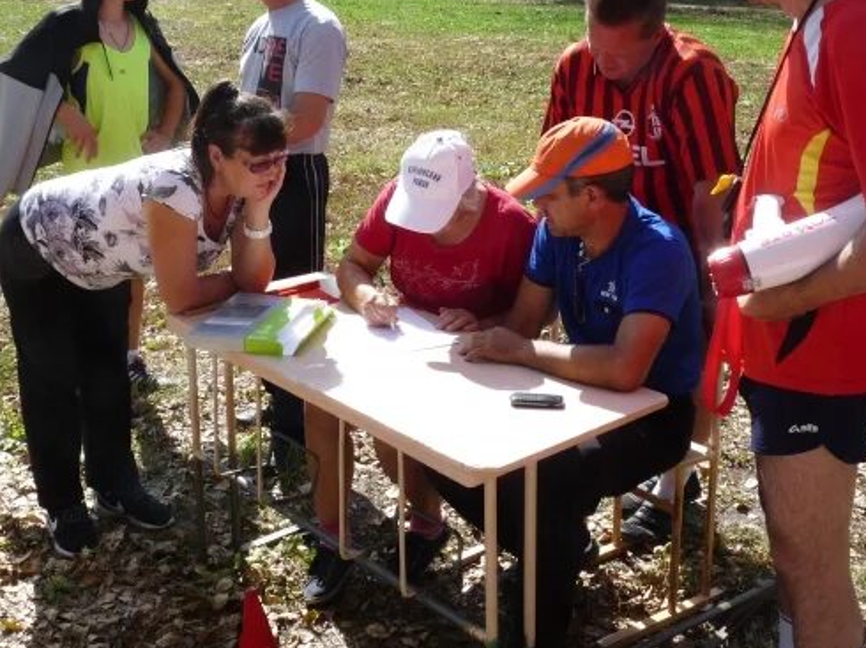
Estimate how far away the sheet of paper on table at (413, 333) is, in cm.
317.2
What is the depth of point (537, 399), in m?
2.64
